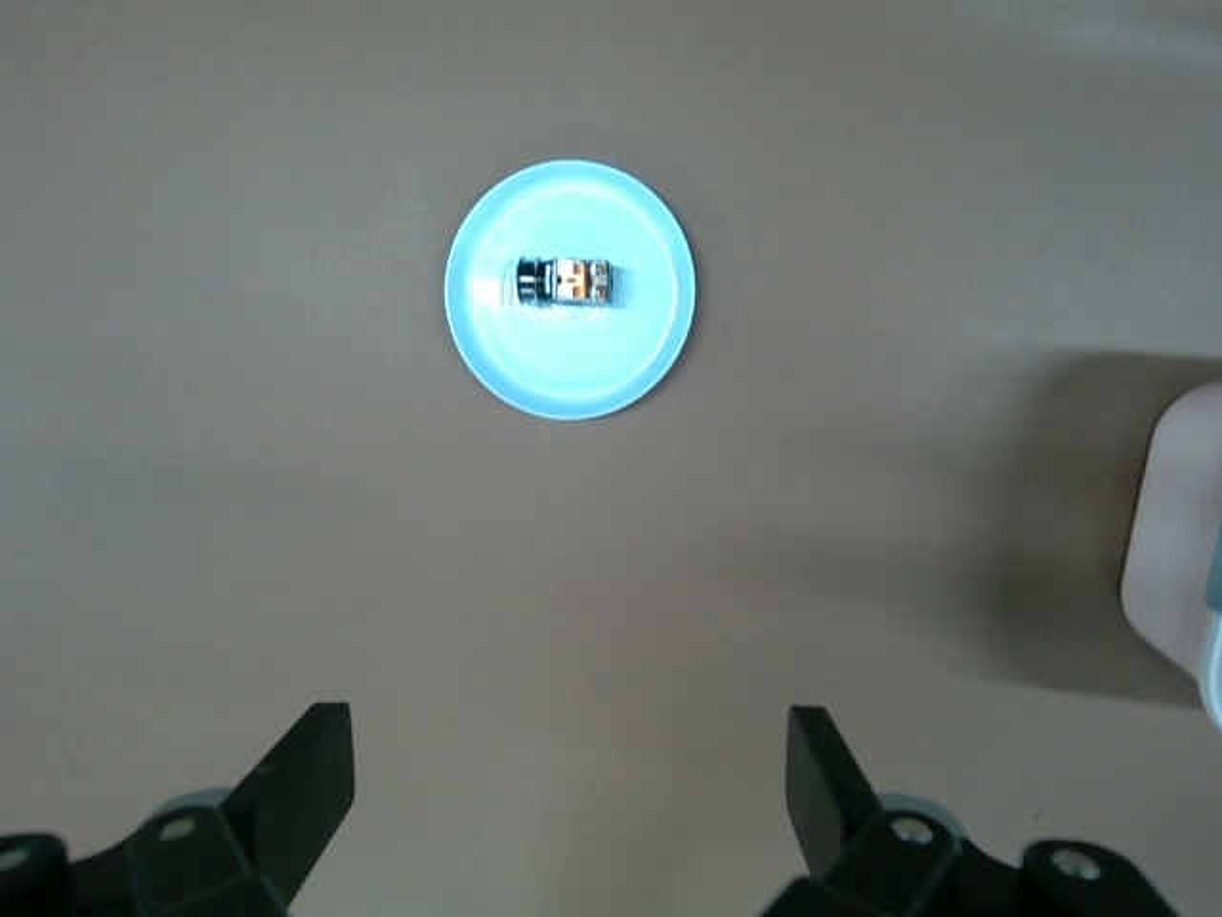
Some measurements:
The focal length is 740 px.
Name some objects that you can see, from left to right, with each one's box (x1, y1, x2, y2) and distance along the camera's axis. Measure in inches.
light blue plate: [445, 160, 695, 420]; 22.1 in
white plastic container: [1121, 382, 1222, 730]; 18.4 in

